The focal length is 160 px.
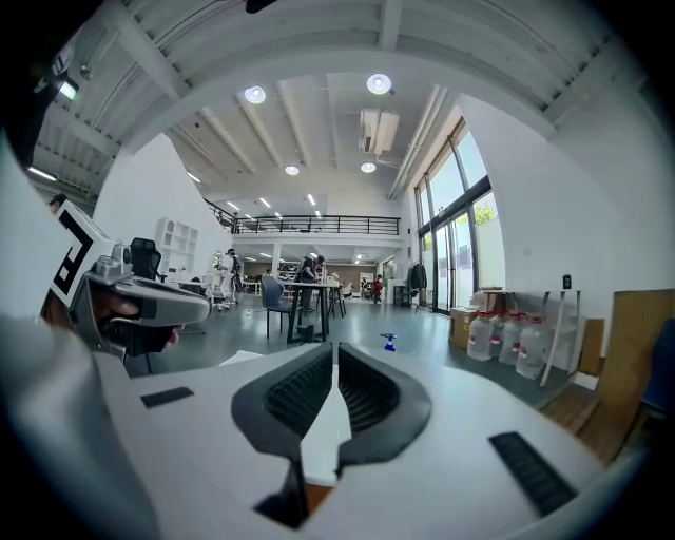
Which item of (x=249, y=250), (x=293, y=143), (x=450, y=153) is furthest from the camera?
(x=249, y=250)

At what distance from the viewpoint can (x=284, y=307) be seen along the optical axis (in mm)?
1948

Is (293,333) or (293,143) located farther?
(293,143)

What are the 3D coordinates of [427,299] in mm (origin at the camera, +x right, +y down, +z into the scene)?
(2728, 990, 4460)

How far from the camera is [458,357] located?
138.1cm

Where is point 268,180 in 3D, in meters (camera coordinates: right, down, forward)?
(-3.331, -4.074, 6.635)

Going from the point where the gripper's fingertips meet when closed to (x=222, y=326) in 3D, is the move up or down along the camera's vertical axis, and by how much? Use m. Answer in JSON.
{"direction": "down", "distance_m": 0.884}

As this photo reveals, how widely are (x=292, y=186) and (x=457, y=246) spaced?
678.7 centimetres

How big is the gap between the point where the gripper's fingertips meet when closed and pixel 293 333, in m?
2.245

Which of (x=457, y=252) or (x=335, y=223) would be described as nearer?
(x=457, y=252)

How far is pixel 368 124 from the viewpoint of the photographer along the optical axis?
11.393 feet

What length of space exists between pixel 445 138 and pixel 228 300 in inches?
280.19

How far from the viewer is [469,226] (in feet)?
8.597

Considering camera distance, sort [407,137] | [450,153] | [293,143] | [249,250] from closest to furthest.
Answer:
1. [450,153]
2. [407,137]
3. [293,143]
4. [249,250]

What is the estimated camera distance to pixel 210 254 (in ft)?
12.669

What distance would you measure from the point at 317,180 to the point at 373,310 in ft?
19.392

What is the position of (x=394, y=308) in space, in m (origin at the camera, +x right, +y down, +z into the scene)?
(1.802, 1.340, 4.852)

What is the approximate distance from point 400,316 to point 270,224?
250.04 inches

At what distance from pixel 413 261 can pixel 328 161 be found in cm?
537.5

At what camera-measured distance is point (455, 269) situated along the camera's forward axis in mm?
3216

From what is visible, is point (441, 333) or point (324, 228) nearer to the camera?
point (441, 333)

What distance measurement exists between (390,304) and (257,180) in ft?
26.694

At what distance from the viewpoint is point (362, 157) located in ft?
17.859

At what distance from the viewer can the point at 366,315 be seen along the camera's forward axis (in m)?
3.689

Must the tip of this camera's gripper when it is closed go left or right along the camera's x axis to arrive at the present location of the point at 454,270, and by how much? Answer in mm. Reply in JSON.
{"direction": "right", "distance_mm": 2697}

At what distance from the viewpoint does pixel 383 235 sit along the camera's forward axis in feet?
19.960

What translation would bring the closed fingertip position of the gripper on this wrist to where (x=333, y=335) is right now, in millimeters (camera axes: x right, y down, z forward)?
(-66, 965, 2120)
